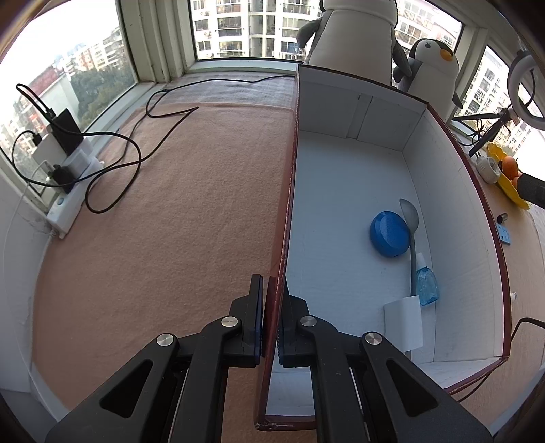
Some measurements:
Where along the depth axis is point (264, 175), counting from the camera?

Looks like 23.7 centimeters.

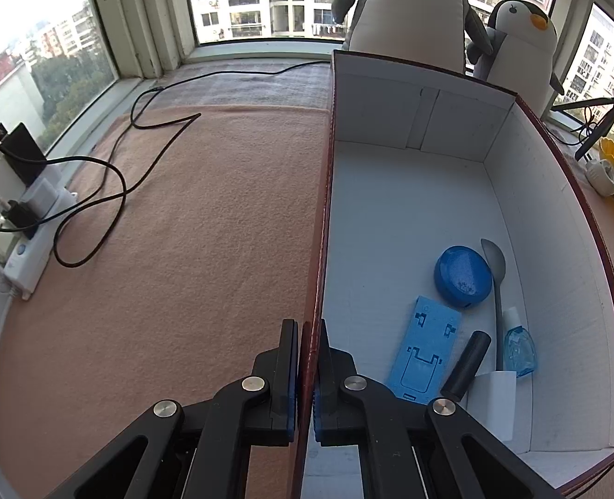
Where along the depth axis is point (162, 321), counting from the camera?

Looks like 19.0 centimeters.

